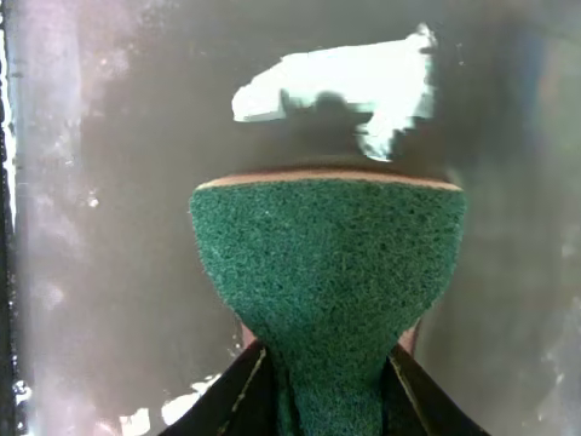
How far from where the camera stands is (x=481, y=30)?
93 millimetres

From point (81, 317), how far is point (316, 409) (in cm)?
7.5

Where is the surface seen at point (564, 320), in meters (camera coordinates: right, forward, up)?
(0.074, 0.100, -0.028)

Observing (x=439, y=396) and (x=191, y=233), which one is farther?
(x=191, y=233)

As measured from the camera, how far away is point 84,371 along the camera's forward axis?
120 millimetres

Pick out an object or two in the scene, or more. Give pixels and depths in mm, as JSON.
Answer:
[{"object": "sponge", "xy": [328, 267], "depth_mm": 78}]

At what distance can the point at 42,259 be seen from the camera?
0.12 metres

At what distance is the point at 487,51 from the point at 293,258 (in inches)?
2.78

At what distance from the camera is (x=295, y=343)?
81mm

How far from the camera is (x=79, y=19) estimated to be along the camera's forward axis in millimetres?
105

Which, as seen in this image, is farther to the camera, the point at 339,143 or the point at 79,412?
the point at 79,412

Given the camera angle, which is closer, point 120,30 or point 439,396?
point 439,396

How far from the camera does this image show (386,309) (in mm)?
78

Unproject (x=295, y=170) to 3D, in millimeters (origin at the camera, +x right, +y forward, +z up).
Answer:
(2, 103, 13)

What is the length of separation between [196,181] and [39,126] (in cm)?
4.5

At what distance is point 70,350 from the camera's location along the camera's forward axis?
119 mm

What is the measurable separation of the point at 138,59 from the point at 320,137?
0.05 m

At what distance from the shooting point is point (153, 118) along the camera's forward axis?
0.11 m
